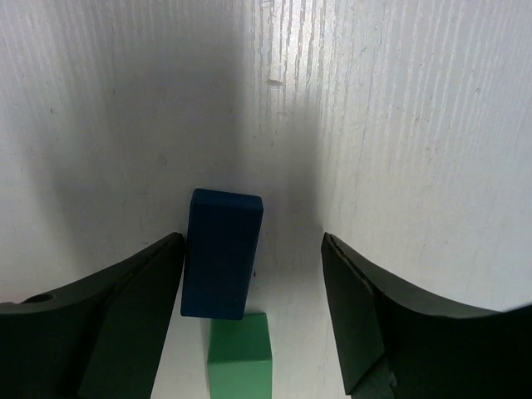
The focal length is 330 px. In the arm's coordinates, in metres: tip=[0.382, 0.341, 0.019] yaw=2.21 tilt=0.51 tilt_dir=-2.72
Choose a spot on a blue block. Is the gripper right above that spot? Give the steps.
Blue block: pixel (224, 219)
Going straight down, the gripper lands at: (252, 240)
Offset right in the picture ≈ -0.012 m
Offset up in the picture ≈ 0.015 m
Picture right, in the arm's axes = (cos(yaw), sin(yaw)) = (cos(2.21), sin(2.21)) = (-0.597, 0.803)
Picture up, in the arm's axes = (-sin(yaw), cos(yaw)) = (-0.803, -0.597)
Move = offset right × picture right + offset up × picture up = -0.012 × (-0.597, 0.803) + 0.015 × (-0.803, -0.597) = (-0.005, -0.019) m
Goal = tip + move = (0.382, 0.341) + (-0.005, -0.019) = (0.377, 0.322) m
Distance to move = √((-0.005)² + (-0.019)²) = 0.01965 m
Lined up (within 0.02 m)? 0.01965 < 0.02, so yes
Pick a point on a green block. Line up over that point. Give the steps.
Green block: pixel (238, 362)
Going straight down, the gripper lands at: (252, 240)
Offset right in the picture ≈ -0.009 m
Offset up in the picture ≈ -0.049 m
Picture right, in the arm's axes = (cos(yaw), sin(yaw)) = (cos(2.21), sin(2.21)) = (-0.597, 0.803)
Picture up, in the arm's axes = (-sin(yaw), cos(yaw)) = (-0.803, -0.597)
Move = offset right × picture right + offset up × picture up = -0.009 × (-0.597, 0.803) + (-0.049) × (-0.803, -0.597) = (0.045, 0.022) m
Goal = tip + move = (0.382, 0.341) + (0.045, 0.022) = (0.427, 0.363) m
Distance to move = √(0.045² + 0.022²) = 0.050 m
Already lined up (within 0.02 m)? 0.050 ≥ 0.02, so no
